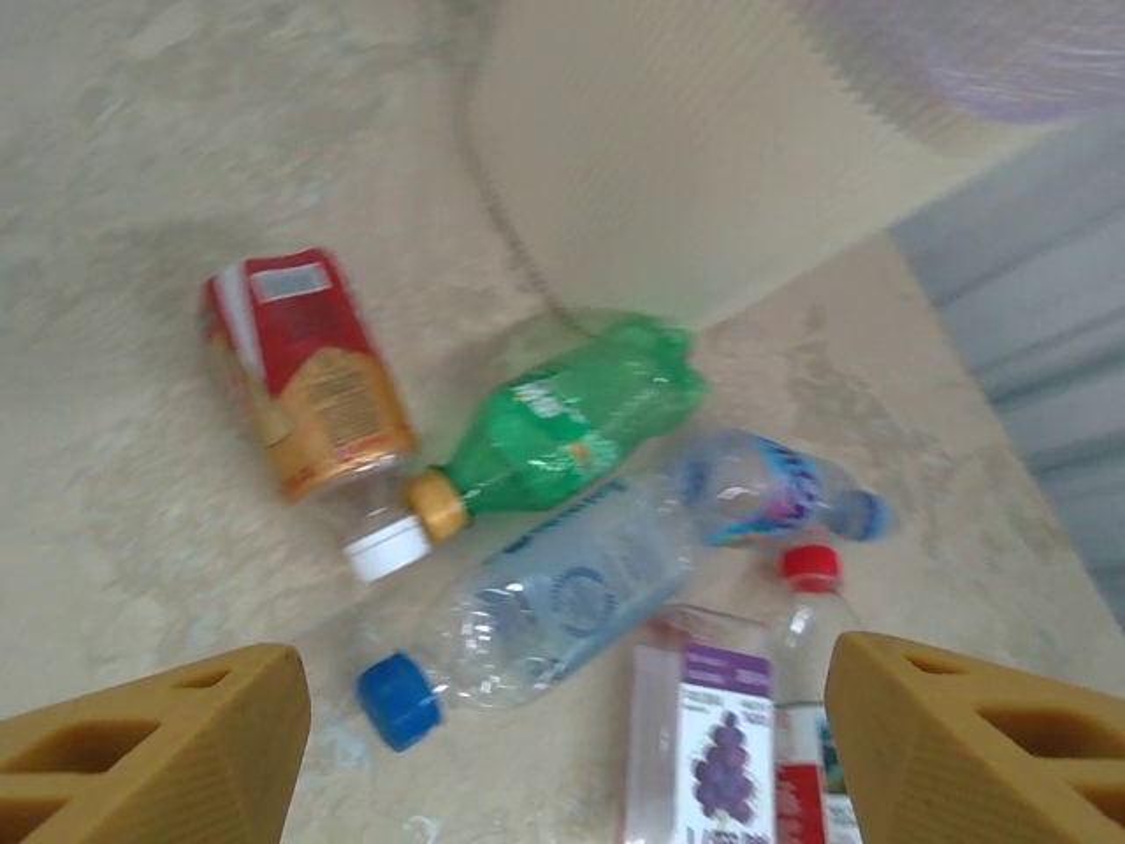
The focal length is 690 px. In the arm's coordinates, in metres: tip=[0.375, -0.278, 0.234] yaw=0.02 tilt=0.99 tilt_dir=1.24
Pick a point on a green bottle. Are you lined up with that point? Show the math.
Green bottle: pixel (572, 422)
Spot straight below the gripper: (298, 715)
Error right in the picture ≈ 0.087 m
Error up in the picture ≈ 0.120 m
Picture right, in the arm's axes = (cos(yaw), sin(yaw)) = (cos(0.02), sin(0.02)) = (1.000, 0.020)
Picture up, in the arm's axes = (-sin(yaw), cos(yaw)) = (-0.020, 1.000)
Move = error right * picture right + error up * picture up = 0.087 * (1.000, 0.020) + 0.120 * (-0.020, 1.000) = (0.085, 0.122) m
Target = tip + move = (0.375, -0.278) + (0.085, 0.122) = (0.460, -0.156) m
Length of the move = sqrt(0.085^2 + 0.122^2) = 0.149 m
Lined up (within 0.02 m)? 0.149 >= 0.02, so no
